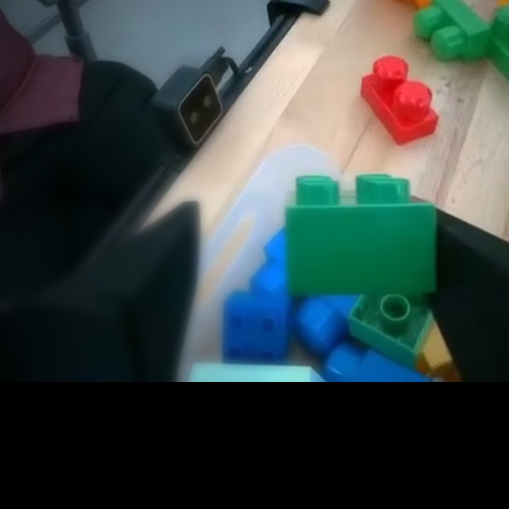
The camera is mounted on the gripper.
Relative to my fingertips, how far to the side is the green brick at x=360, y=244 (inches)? From here, 0.3 inches right.
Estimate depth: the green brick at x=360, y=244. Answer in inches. Around 3.5 inches.
